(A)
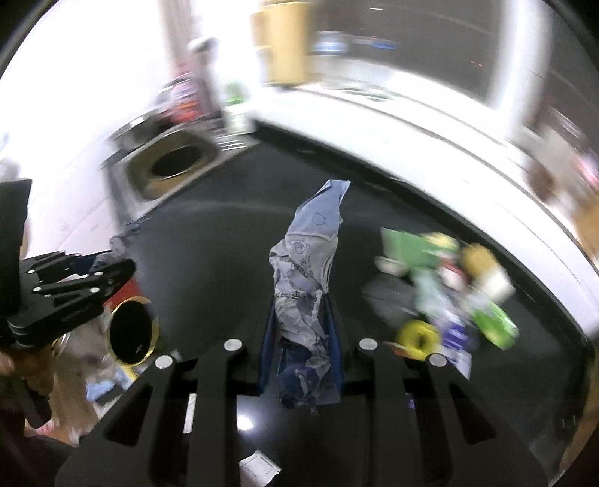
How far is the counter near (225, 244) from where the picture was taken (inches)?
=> It's roughly 16.0 inches from the lens.
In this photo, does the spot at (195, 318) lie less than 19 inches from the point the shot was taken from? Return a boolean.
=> true
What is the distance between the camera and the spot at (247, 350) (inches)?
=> About 3.2 inches.
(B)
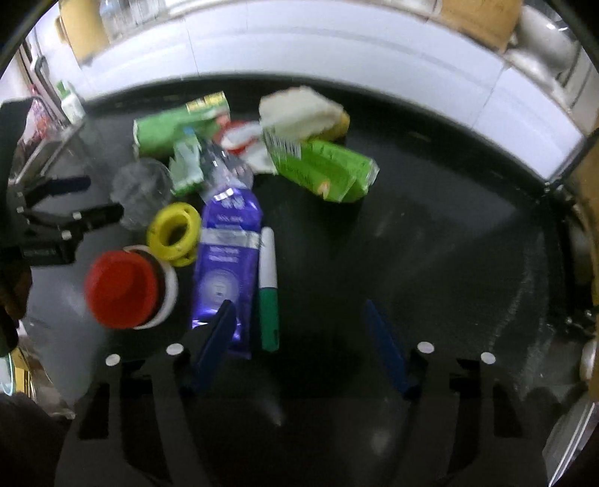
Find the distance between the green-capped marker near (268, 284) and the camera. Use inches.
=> Its depth is about 6.6 inches.
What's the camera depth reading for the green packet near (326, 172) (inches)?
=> The camera is 7.1 inches from the green packet near (326, 172).
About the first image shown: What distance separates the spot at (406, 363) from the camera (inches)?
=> Looks like 2.8 inches.
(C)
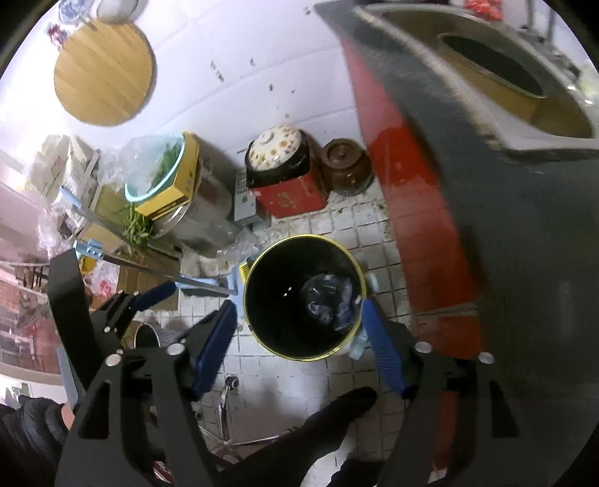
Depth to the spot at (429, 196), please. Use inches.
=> 11.1 inches, roughly.
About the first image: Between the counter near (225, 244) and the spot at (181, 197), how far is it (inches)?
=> Just about 8.2 inches.
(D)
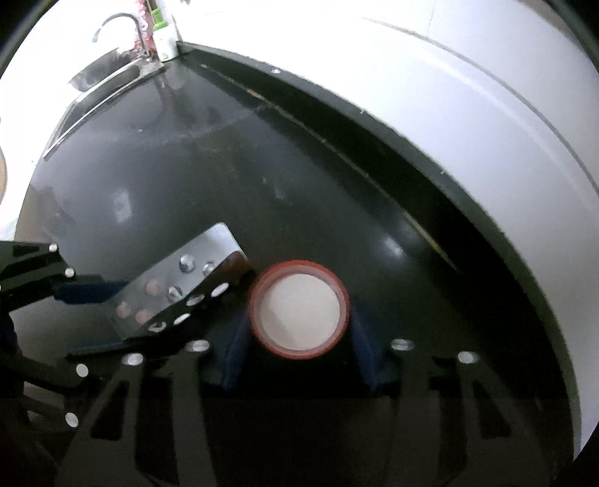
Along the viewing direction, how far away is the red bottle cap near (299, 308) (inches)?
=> It's about 4.5 inches away.
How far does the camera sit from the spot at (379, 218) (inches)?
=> Roughly 6.0 inches.
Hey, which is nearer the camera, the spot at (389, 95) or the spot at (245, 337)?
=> The spot at (245, 337), it seems.
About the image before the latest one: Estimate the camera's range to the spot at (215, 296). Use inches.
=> 41.4 inches from the camera.
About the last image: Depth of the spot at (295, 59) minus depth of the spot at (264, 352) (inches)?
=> Close to 1.8 inches.
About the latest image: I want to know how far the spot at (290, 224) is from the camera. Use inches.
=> The camera is 5.9 inches from the spot at (290, 224).
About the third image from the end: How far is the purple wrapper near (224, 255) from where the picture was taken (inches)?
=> About 6.8 inches from the camera.
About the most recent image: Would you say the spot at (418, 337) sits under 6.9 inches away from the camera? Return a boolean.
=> true
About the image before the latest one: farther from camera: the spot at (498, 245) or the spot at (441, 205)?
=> That would be the spot at (441, 205).
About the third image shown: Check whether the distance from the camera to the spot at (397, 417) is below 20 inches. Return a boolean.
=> false
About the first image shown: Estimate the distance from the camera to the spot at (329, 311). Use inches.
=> That's 4.1 inches.
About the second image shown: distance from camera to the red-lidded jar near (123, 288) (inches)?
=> It's roughly 5.6 inches from the lens.
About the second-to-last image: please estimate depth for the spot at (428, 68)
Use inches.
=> That's 6.5 inches.
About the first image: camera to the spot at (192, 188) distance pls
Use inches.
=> Somewhere near 20.1 inches.
